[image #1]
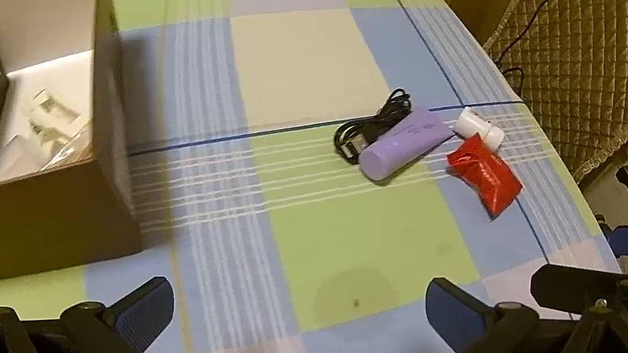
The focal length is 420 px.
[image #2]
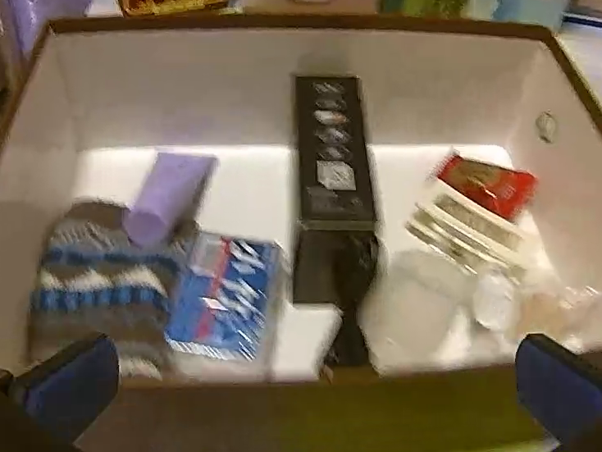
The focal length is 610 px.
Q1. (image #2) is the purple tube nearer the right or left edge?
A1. left

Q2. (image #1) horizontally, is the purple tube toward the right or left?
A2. right

